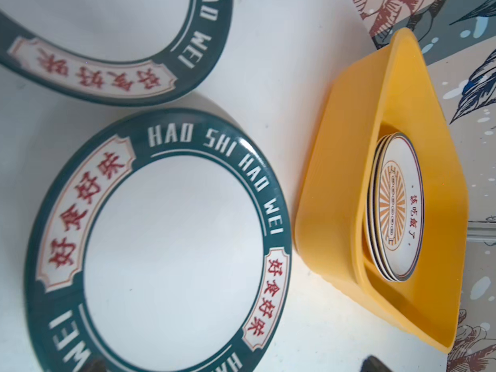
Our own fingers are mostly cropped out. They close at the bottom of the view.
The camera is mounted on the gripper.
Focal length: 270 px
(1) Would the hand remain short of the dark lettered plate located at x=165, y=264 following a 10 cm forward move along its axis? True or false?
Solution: False.
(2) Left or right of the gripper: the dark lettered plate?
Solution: left
